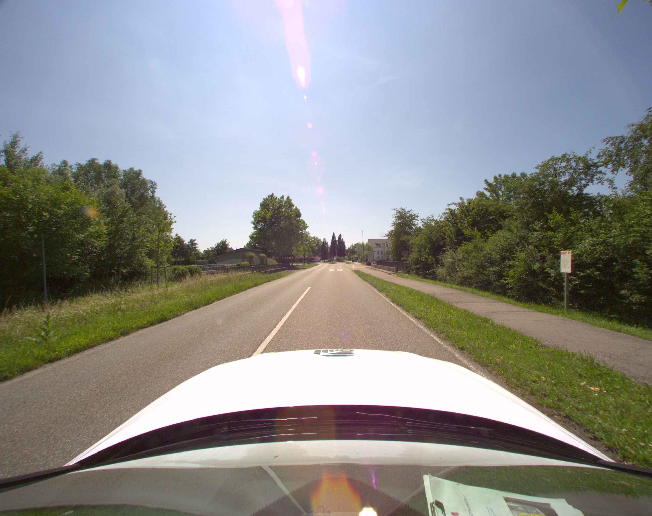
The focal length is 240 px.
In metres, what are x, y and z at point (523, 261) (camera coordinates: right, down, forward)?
(7.26, 0.17, 9.17)

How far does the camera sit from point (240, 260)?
1835 inches

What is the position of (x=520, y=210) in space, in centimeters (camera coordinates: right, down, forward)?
(831, -201, 1070)

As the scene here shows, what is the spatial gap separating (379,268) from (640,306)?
24.1 meters

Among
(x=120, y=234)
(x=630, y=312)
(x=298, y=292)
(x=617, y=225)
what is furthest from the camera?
(x=120, y=234)

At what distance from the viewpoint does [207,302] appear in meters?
8.67

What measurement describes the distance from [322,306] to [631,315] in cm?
812

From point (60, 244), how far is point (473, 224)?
25.8 meters

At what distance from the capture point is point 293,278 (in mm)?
18872

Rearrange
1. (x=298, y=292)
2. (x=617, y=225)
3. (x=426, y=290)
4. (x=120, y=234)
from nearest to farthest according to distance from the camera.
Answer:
(x=617, y=225) → (x=298, y=292) → (x=426, y=290) → (x=120, y=234)

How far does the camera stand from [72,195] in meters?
15.0

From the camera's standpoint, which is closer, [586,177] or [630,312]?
[630,312]

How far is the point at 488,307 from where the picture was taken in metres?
7.76

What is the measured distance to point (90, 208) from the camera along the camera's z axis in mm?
14973

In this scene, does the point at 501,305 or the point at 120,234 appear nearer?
the point at 501,305

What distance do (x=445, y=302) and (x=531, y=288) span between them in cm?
373

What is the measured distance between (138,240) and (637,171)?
107ft

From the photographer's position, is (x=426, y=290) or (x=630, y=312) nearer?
(x=630, y=312)

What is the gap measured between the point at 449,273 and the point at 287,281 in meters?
11.0

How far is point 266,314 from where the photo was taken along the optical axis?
21.3 feet

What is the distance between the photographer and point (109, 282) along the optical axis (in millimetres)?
18173

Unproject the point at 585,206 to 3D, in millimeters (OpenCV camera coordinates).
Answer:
(9944, -1909, 9497)

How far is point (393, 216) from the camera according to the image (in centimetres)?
3577
